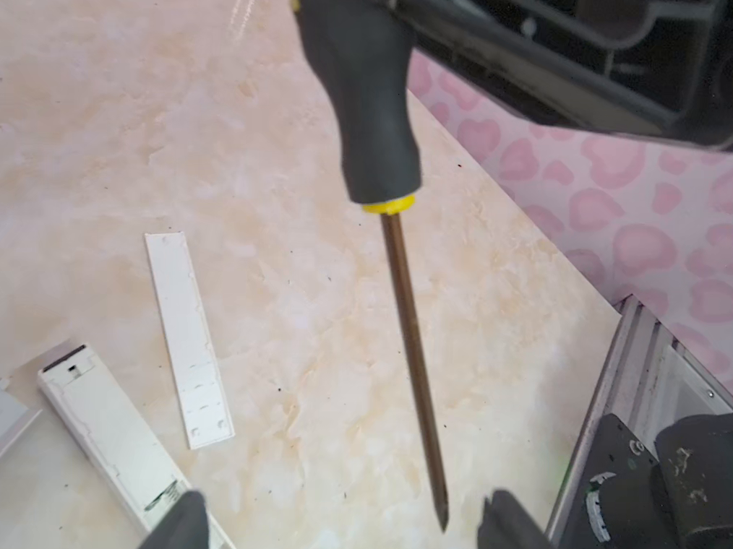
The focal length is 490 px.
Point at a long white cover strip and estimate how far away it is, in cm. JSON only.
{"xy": [189, 342], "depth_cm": 33.5}
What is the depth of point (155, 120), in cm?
42.8
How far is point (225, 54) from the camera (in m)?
0.522
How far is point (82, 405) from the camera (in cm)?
26.7
